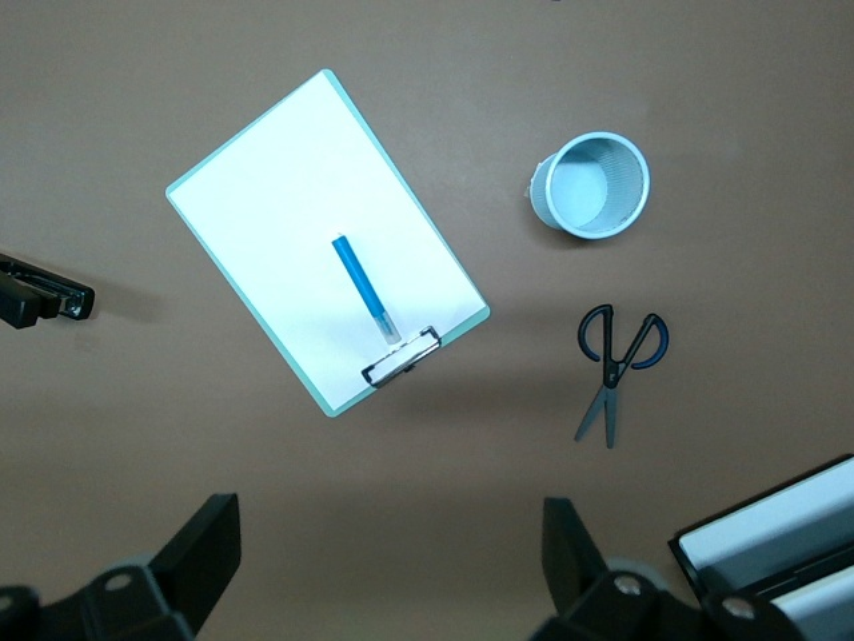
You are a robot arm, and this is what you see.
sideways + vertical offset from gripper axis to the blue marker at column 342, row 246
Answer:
Left: 7.8 centimeters, up: 9.5 centimeters
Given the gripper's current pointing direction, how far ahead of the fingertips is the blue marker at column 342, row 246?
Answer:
39.2 centimeters
